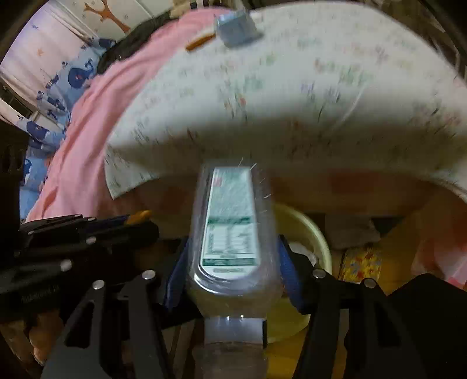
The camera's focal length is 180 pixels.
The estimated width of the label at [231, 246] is 3.0 cm.
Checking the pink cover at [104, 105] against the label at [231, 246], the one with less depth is the label.
